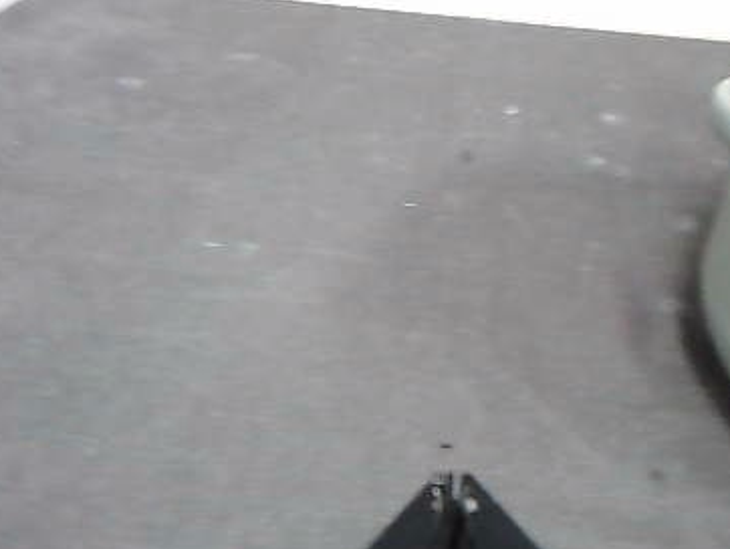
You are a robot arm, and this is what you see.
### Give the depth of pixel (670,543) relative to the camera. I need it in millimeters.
274

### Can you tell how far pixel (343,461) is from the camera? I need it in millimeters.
303

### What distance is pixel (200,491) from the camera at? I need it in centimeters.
29.0

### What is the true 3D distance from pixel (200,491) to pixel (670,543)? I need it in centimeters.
14.8

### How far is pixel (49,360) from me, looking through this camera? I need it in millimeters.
345

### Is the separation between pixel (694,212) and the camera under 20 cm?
no

